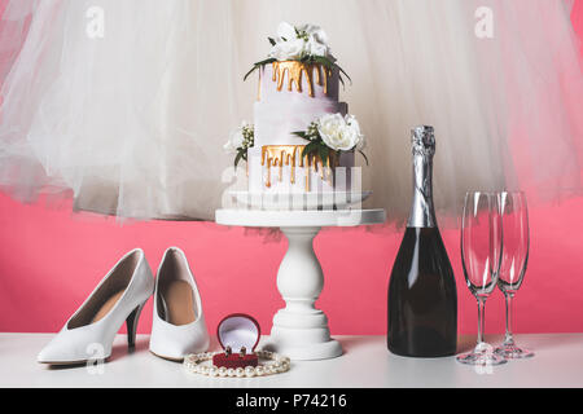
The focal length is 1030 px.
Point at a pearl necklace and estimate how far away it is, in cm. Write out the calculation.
Pixel: (239, 371)
Edge pixels: (184, 365), (289, 365)
Size in the image = 289 - 184 = 105 px
Actual size ≈ 13.4 cm
Distance = focal length · actual size / size in the image = 1030 · 13.4 / 105 = 131.4 cm
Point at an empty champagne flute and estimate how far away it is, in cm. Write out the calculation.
Pixel: (481, 263)
Edge pixels: (481, 192), (482, 365)
Size in the image = √((482 - 481)² + (365 - 192)²) = 173 px
Actual size ≈ 22.4 cm
Distance = focal length · actual size / size in the image = 1030 · 22.4 / 173 = 133.4 cm
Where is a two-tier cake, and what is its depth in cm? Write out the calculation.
Pixel: (298, 119)
Edge pixels: (297, 192), (301, 26)
Size in the image = √((301 - 297)² + (192 - 26)²) = 166 px
Actual size ≈ 22.1 cm
Distance = focal length · actual size / size in the image = 1030 · 22.1 / 166 = 137.1 cm
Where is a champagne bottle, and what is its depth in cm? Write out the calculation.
Pixel: (421, 271)
Edge pixels: (421, 356), (424, 126)
Size in the image = √((424 - 421)² + (356 - 126)²) = 230 px
Actual size ≈ 30.7 cm
Distance = focal length · actual size / size in the image = 1030 · 30.7 / 230 = 137.5 cm
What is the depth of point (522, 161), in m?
1.597
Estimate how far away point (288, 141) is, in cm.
137.3
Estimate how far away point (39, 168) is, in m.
1.602
